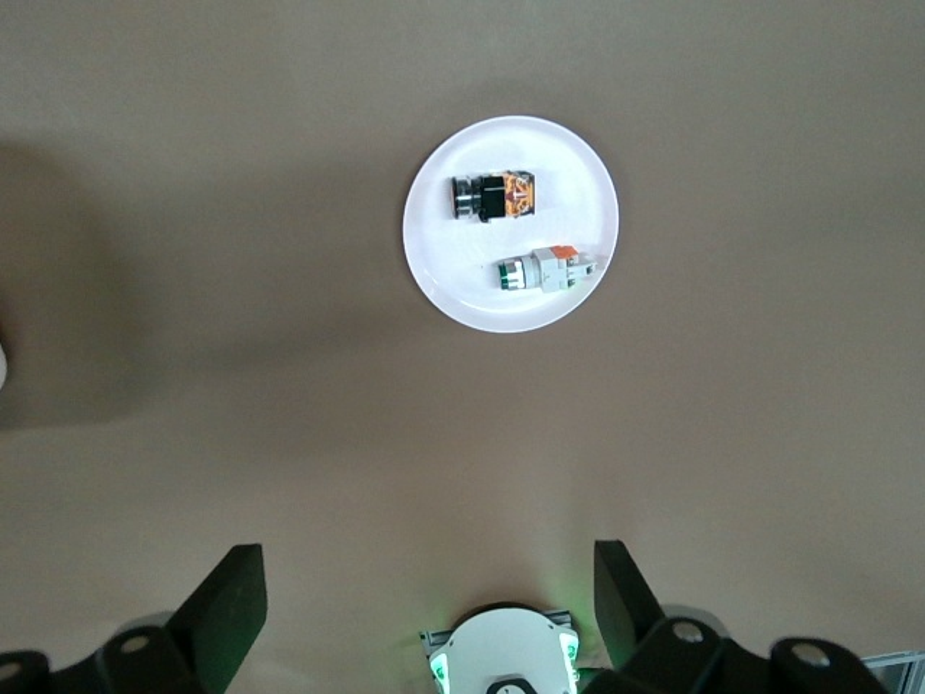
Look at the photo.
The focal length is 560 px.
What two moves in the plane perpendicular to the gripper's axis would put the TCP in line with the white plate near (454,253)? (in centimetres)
right 0.4; up 10.5
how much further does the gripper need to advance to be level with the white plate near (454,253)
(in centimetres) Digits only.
34.4
